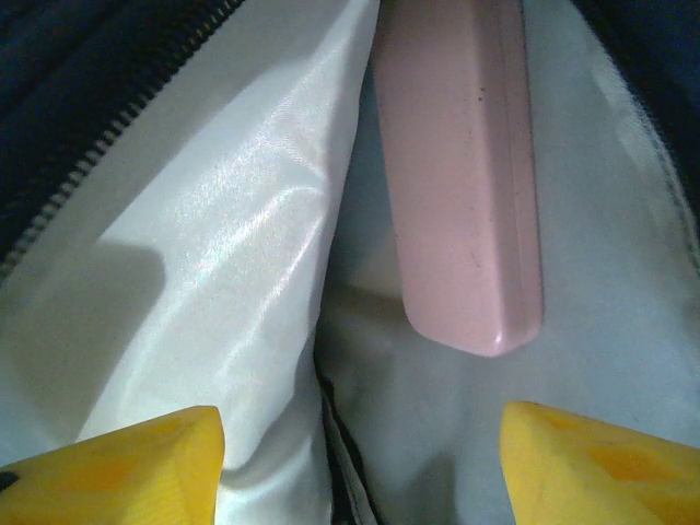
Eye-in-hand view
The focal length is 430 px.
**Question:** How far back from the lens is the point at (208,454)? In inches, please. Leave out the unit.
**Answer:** 3.3

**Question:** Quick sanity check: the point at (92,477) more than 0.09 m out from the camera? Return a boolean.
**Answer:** False

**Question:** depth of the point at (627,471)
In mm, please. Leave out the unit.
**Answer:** 62

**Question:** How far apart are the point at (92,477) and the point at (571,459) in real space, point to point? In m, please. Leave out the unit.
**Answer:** 0.072

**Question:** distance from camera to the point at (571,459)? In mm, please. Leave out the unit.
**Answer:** 65

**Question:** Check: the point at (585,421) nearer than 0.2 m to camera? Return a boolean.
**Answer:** True

